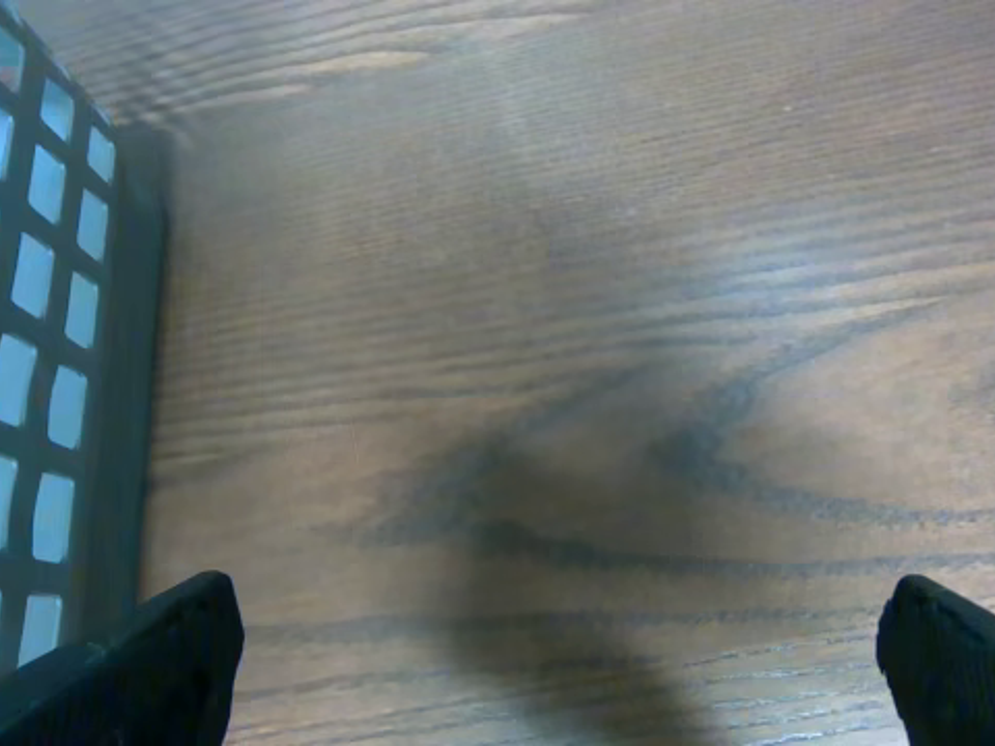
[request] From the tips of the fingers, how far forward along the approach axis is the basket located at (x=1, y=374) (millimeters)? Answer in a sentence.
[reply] The forward offset of the basket from the gripper's fingertips along the gripper's axis is 98 millimeters.
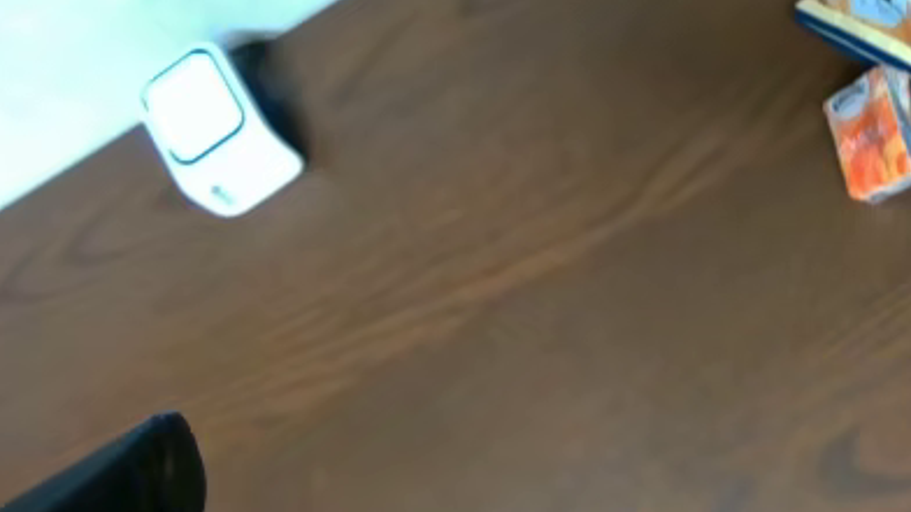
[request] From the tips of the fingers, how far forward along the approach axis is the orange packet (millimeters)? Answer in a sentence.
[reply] The forward offset of the orange packet from the gripper's fingertips along the gripper's axis is 383 millimeters.
